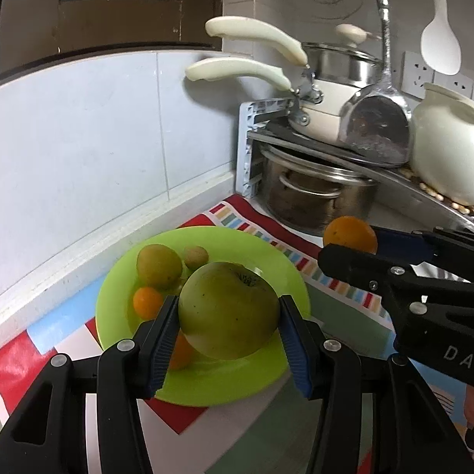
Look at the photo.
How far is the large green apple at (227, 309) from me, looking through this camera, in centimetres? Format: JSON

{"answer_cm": 9.2}

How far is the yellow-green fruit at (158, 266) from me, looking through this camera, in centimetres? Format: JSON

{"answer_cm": 22.8}

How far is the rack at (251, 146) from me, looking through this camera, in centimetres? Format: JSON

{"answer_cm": 34.6}

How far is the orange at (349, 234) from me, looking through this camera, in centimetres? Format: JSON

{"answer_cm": 11.7}

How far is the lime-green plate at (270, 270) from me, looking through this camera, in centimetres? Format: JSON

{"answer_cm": 26.8}

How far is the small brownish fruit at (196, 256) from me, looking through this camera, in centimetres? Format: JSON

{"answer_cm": 26.7}

